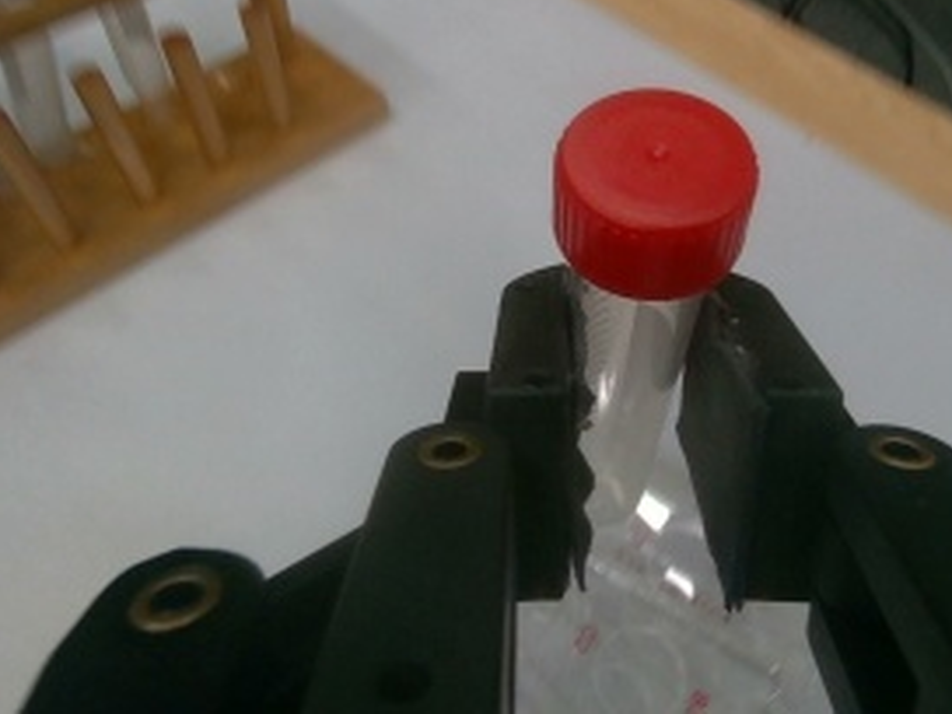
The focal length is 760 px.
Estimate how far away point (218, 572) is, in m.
0.060
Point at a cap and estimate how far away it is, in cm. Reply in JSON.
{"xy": [656, 162], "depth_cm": 6.5}
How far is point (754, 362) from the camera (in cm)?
7.7
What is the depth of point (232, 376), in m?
0.257
